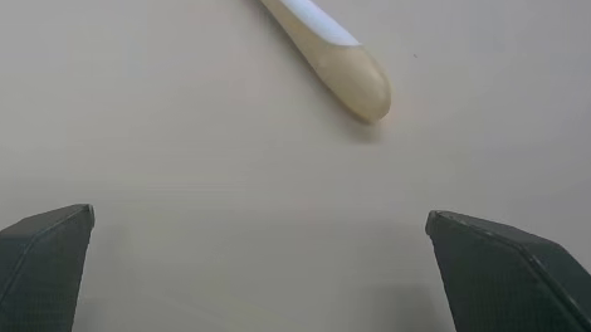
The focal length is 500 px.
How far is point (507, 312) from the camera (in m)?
0.072
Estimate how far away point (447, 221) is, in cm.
9.2
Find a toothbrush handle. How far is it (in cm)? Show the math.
Position in the image: (348, 71)
Edge pixels: (292, 38), (323, 10)
Span in the image = sqrt((323 - 292)**2 + (38 - 10)**2) = 42 px
Physical span ~ 1.2 cm
Depth = focal length * physical span / span in the image = 500 * 1.2 / 42 = 14.3 cm
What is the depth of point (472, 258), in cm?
8.2
